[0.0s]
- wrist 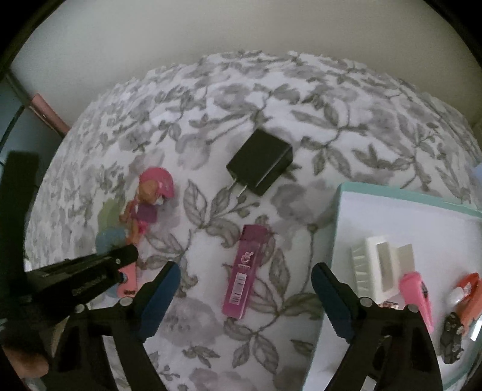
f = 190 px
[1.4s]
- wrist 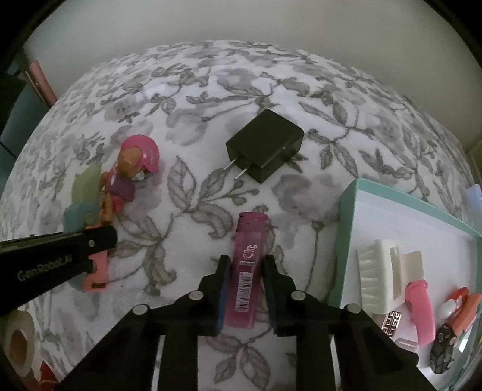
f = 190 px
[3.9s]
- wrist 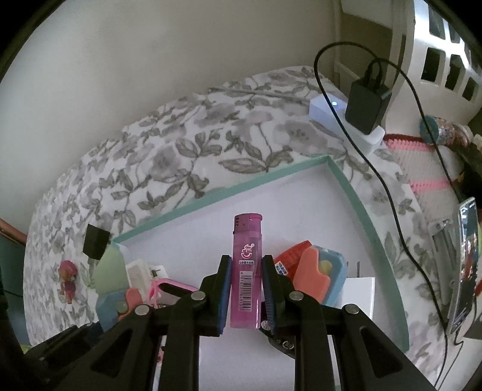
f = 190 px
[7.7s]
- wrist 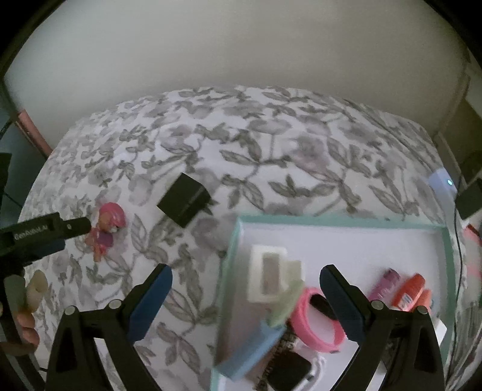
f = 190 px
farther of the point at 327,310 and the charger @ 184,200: charger @ 184,200
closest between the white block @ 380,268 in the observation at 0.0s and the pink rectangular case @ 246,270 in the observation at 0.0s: white block
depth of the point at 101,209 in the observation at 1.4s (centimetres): 11.7
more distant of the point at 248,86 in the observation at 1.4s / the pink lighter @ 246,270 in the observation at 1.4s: point at 248,86 in the observation at 1.4s
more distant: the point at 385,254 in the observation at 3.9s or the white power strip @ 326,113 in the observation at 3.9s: white power strip @ 326,113 in the observation at 3.9s
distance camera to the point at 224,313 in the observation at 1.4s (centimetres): 7.7
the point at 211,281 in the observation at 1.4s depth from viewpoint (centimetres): 9.1
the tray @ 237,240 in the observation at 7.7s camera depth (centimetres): 17.0
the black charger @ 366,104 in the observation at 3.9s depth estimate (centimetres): 14.4
